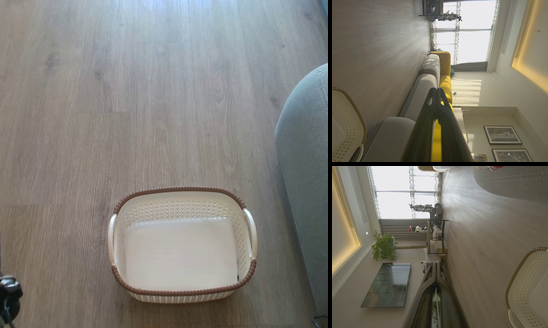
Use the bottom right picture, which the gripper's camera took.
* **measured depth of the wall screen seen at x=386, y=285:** 2.4 m
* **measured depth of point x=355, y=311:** 2.0 m
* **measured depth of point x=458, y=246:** 1.8 m
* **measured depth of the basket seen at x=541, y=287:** 0.4 m
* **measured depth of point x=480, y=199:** 1.0 m
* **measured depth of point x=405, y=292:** 2.2 m
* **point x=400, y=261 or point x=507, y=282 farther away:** Point x=400, y=261
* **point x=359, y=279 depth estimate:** 2.6 m
